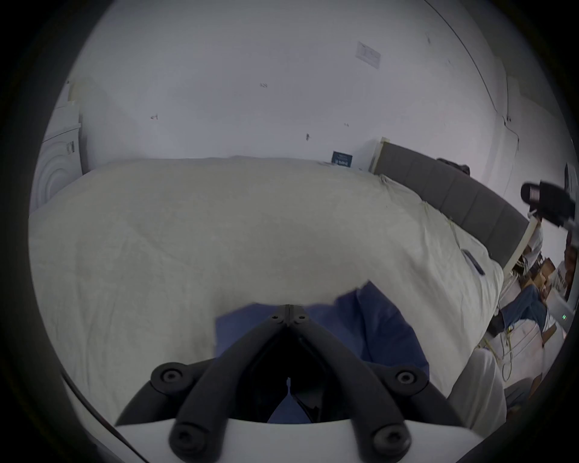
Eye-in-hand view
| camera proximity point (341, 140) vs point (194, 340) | Point (194, 340) |
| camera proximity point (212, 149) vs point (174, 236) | Point (174, 236) |
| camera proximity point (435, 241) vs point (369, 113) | Point (435, 241) |
